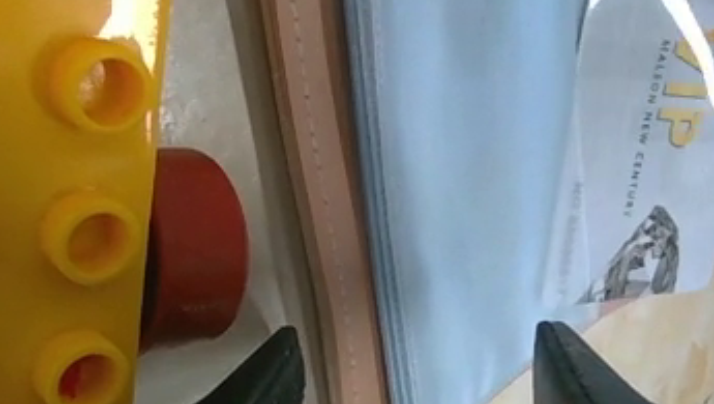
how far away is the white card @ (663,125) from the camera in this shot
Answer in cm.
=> 19 cm
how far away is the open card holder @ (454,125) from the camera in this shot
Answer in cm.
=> 15 cm
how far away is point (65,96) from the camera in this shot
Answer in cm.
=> 9 cm
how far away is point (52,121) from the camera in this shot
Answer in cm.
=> 9 cm
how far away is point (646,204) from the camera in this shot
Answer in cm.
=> 19 cm
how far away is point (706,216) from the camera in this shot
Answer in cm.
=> 21 cm
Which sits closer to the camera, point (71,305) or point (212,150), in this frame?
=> Point (71,305)
